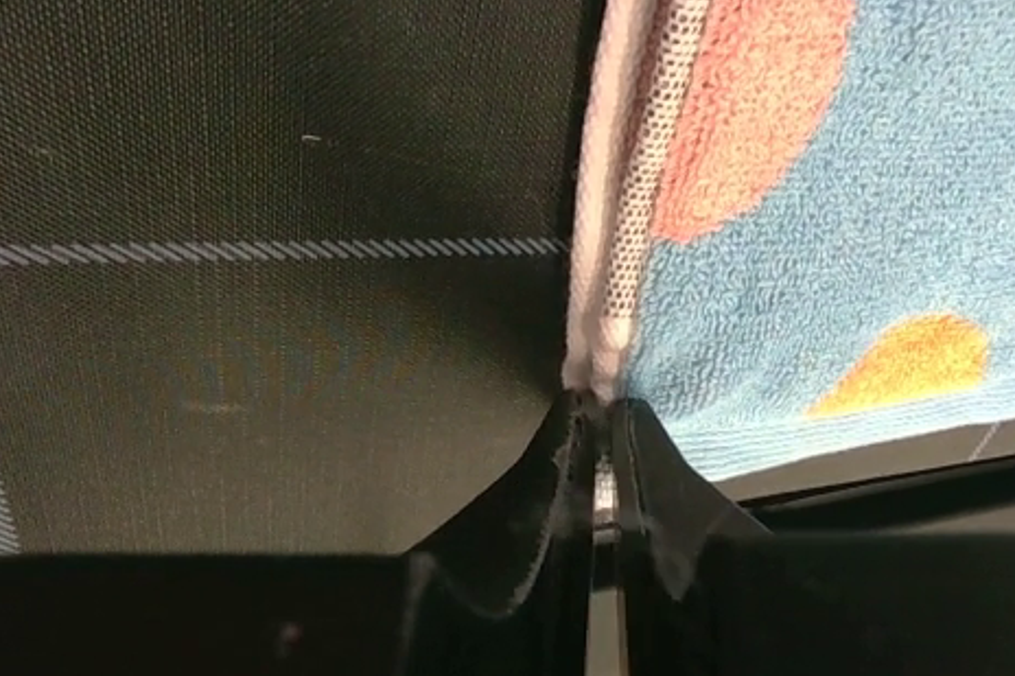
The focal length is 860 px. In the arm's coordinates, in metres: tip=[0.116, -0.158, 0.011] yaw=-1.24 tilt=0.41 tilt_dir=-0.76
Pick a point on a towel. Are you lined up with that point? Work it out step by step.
Towel: at (965, 158)
Spot straight below the gripper: (598, 408)
Gap right in the image ≈ 0.062 m
Gap up in the image ≈ 0.040 m
Image right, in the arm's axes = (cos(yaw), sin(yaw)) = (cos(-1.24), sin(-1.24)) = (0.325, -0.946)
Image up, in the arm's axes = (-sin(yaw), cos(yaw)) = (0.946, 0.325)
Move = gap right * image right + gap up * image up = 0.062 * (0.325, -0.946) + 0.040 * (0.946, 0.325) = (0.058, -0.046) m
Target = tip + move = (0.116, -0.158) + (0.058, -0.046) = (0.174, -0.204) m
Length of the move = sqrt(0.058^2 + (-0.046)^2) = 0.074 m
Lined up (within 0.02 m)? 0.074 >= 0.02, so no
